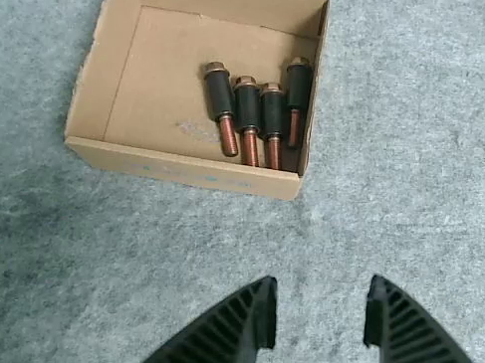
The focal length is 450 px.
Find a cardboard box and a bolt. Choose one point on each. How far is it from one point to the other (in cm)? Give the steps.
Cardboard box: pixel (140, 120), depth ≈ 34.4 cm
Bolt: pixel (215, 74), depth ≈ 34.4 cm
Gap across the image ≈ 6.7 cm
Depth gap = 34.4 - 34.4 = 0.0 cm
Distance = √(gap across the image² + depth gap²) = √(6.7² + 0.0²) = 6.7 cm
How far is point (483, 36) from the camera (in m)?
0.403
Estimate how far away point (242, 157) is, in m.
0.342
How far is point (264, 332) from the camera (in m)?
0.118
